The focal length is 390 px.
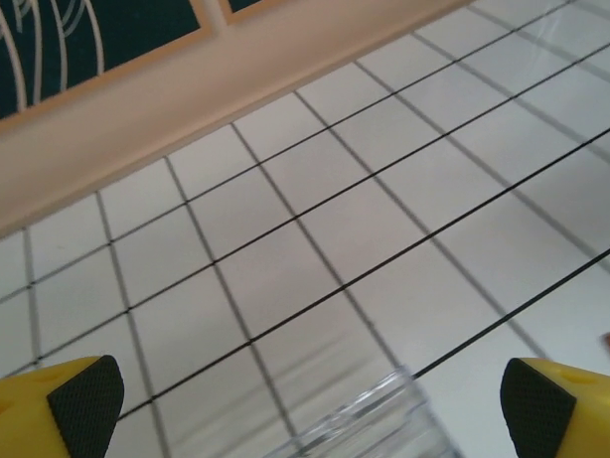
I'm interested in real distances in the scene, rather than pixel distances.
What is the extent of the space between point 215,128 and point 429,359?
400 millimetres

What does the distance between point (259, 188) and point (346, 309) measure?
184 millimetres

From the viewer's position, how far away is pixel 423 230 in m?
0.39

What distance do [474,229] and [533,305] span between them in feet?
0.28

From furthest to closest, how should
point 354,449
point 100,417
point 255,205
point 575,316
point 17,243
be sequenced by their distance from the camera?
point 17,243 → point 255,205 → point 575,316 → point 354,449 → point 100,417

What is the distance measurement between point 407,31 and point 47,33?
0.47 m

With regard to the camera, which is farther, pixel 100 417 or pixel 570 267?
pixel 570 267

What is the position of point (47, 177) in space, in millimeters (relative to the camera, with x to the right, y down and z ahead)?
(-339, -68, 512)

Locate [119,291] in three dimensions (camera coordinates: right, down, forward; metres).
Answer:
(-0.198, 0.067, 0.417)

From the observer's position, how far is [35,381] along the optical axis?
0.08 metres

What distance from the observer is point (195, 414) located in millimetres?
330

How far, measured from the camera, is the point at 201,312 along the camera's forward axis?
1.260 ft

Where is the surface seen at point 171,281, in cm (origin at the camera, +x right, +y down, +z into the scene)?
(-14.0, 5.5, 41.1)

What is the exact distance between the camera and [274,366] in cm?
34.1

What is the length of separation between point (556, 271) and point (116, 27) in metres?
0.51

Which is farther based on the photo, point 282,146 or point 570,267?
point 282,146

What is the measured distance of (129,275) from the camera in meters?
0.43

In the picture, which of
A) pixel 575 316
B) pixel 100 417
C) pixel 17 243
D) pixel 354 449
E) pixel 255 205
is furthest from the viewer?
pixel 17 243

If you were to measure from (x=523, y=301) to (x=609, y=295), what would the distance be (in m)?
0.07

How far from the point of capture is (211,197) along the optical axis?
0.47 metres

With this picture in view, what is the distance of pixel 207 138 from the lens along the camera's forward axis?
53.2 cm

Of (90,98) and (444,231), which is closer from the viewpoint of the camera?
(444,231)

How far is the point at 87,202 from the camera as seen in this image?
506mm
